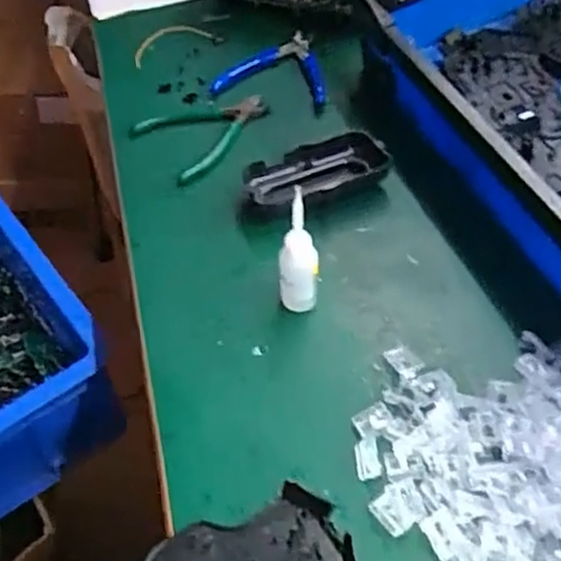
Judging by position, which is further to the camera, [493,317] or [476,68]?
[476,68]

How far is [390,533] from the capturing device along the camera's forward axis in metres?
0.366

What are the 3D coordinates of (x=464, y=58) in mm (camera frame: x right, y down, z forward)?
(158, -193, 585)

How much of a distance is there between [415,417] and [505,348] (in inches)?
3.06

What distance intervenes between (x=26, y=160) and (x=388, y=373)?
42.53 inches

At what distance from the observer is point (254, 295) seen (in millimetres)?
495

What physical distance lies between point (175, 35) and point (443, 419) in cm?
50.7

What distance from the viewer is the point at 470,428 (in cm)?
39.5

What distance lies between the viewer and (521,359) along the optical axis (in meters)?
0.427

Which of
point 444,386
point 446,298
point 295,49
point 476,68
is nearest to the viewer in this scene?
point 444,386

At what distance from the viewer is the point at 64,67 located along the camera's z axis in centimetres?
86.9

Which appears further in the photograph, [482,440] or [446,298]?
[446,298]

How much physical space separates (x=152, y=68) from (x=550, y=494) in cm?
56.9

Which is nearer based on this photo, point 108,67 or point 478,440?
point 478,440

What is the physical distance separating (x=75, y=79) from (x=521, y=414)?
2.308 ft

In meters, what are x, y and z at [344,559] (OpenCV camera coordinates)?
(0.030, 0.137, 0.355)

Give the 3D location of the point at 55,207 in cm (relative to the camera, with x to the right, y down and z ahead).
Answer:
(-45.8, -15.0, 132.7)

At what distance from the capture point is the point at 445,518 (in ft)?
1.206

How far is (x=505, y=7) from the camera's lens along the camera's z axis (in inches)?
24.30

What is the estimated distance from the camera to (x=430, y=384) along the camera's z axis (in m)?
0.414

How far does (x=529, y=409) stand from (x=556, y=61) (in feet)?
1.032

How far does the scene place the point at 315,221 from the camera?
0.520 m

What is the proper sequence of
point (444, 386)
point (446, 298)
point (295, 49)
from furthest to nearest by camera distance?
point (295, 49) > point (446, 298) > point (444, 386)
